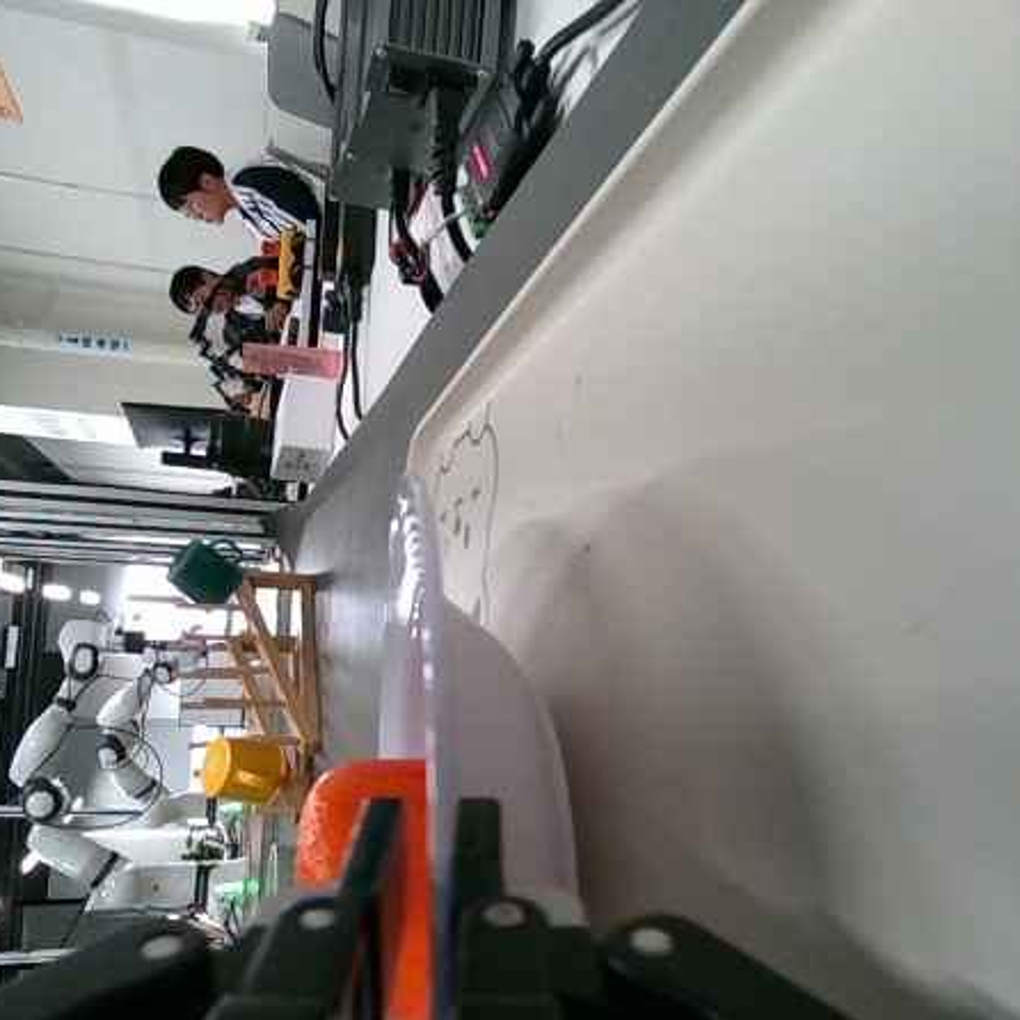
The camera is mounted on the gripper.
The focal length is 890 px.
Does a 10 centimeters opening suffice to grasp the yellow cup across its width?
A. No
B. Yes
B. Yes
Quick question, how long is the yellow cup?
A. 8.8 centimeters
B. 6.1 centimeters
A. 8.8 centimeters
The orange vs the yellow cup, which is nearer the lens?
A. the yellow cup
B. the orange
B. the orange
